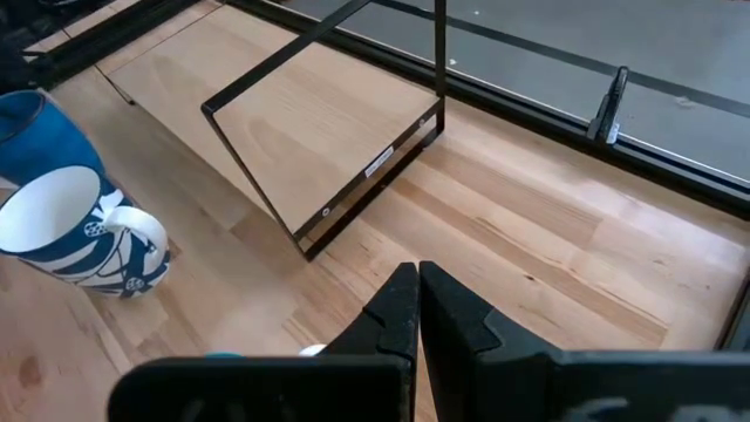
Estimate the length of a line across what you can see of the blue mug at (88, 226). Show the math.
True size ≈ 8.3 cm
Endpoints: (64, 280), (109, 182)
Apparent size = sqrt((109 - 64)^2 + (280 - 182)^2) = 108 px
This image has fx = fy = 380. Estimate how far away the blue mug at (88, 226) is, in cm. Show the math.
Distance from the camera = focal length * true size / apparent size = 380 * 8.3 / 108 = 29.2 cm
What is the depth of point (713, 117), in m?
1.45
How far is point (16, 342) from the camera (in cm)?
34.3
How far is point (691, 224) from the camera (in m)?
0.31
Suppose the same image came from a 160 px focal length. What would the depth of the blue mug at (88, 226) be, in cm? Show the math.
Distance from the camera = focal length * true size / apparent size = 160 * 8.3 / 108 = 12.3 cm
